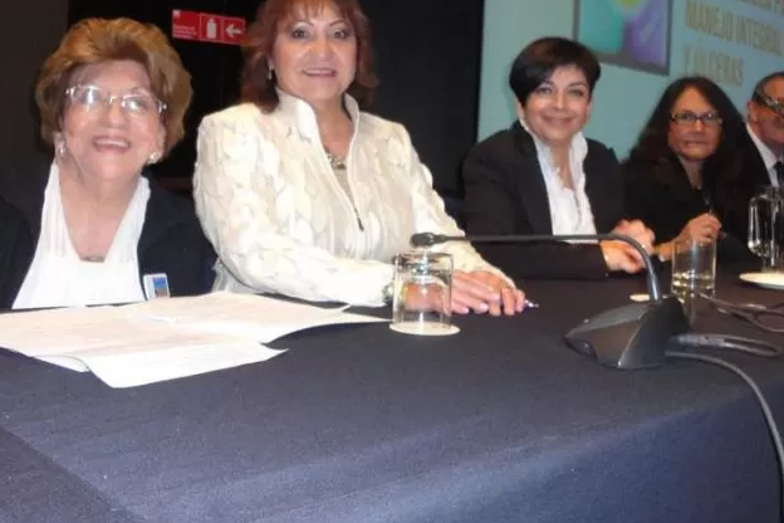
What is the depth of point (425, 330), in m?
1.122
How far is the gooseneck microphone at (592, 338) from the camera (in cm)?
97.3
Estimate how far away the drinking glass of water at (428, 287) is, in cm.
116.8
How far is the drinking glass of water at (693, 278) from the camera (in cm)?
152.6
